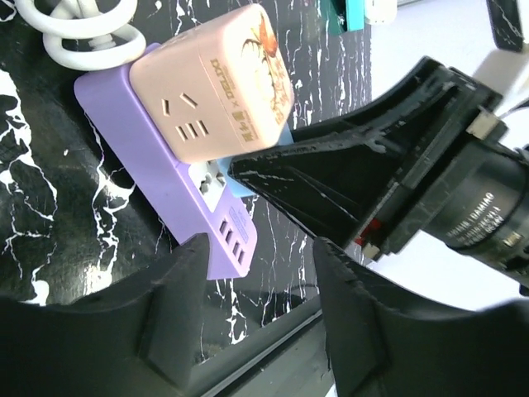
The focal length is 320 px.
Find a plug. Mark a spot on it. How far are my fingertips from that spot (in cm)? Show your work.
Where the fingertips would meet: pixel (261, 243), depth ≈ 14.9 cm
Plug: pixel (213, 88), depth ≈ 13.8 cm
Ahead = object depth - fingertip depth = 13.8 - 14.9 = -1.1 cm
Right of the fingertips ≈ -2.0 cm
Down from the fingertips ≈ -6.8 cm
Straight-line distance = sqrt(ahead^2 + right^2 + down^2) = sqrt((-1.1)^2 + (-2.0)^2 + (-6.8)^2) = 7.2 cm
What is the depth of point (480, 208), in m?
0.153
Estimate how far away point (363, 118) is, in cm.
19.0
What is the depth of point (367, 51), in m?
0.778
